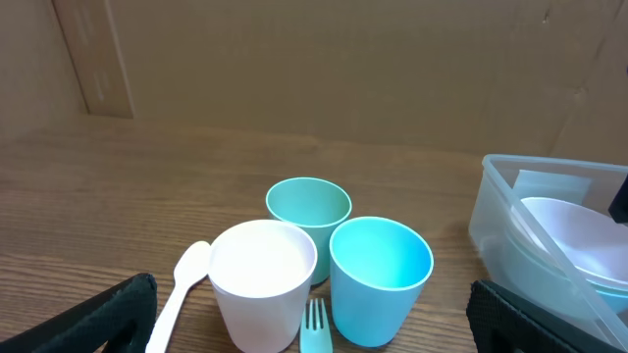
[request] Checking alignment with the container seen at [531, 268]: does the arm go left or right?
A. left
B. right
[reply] B.
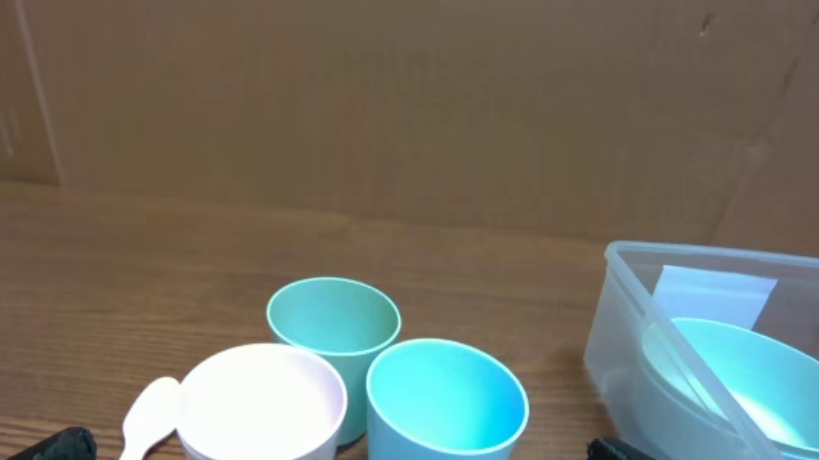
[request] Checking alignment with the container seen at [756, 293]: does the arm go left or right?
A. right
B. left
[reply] A.
